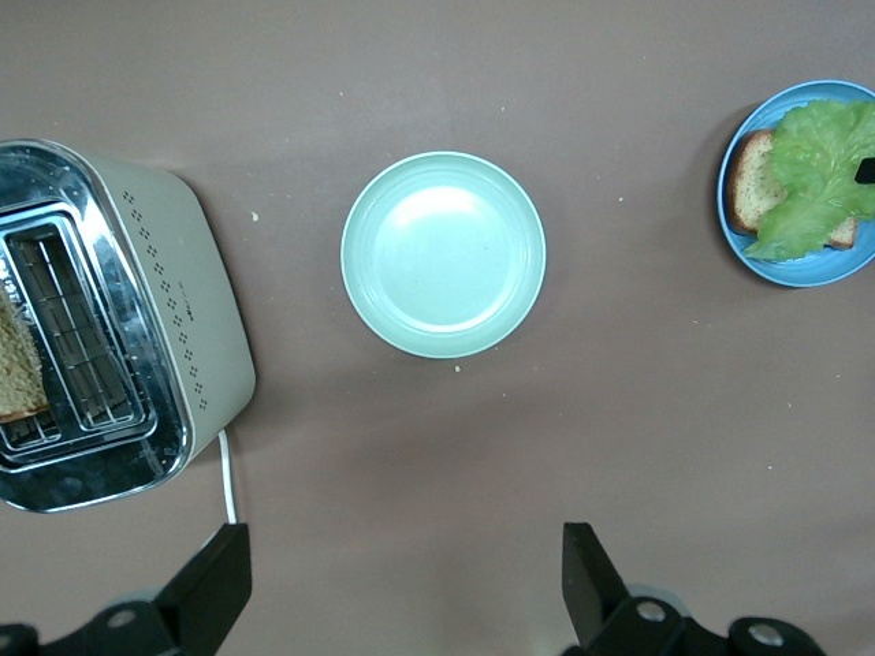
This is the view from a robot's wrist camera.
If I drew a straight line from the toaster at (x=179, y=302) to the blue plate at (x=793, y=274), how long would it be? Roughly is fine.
58 cm
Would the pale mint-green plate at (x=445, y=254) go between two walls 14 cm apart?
no
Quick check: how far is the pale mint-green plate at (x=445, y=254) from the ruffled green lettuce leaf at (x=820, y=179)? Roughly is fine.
36 cm
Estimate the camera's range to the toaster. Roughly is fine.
40 cm
